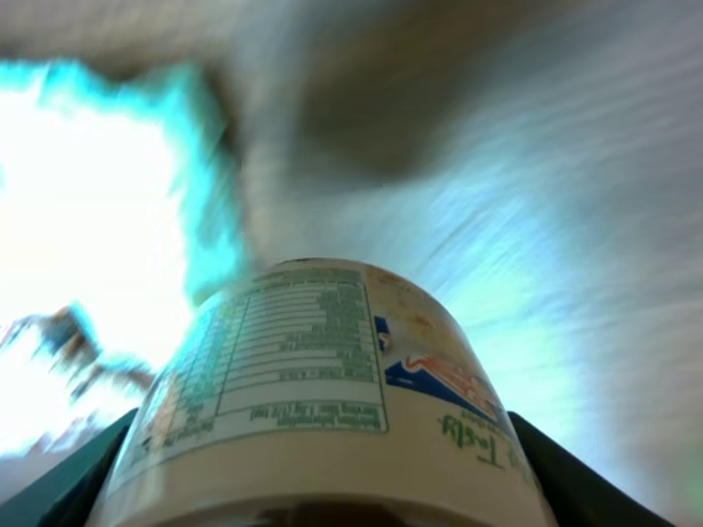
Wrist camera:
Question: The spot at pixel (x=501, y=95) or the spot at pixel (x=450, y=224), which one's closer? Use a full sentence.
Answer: Out of the spot at pixel (x=450, y=224) and the spot at pixel (x=501, y=95), closest to the camera is the spot at pixel (x=501, y=95).

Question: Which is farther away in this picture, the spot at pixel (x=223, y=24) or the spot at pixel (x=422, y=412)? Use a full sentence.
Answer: Of the spot at pixel (x=223, y=24) and the spot at pixel (x=422, y=412), the one farther from the camera is the spot at pixel (x=223, y=24).

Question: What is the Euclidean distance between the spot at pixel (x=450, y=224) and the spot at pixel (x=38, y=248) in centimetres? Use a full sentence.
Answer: From the spot at pixel (x=450, y=224) to the spot at pixel (x=38, y=248) it is 13.4 cm.

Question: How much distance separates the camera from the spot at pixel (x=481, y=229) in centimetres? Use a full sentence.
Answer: Seen from the camera, the spot at pixel (x=481, y=229) lies at a depth of 14.6 cm.

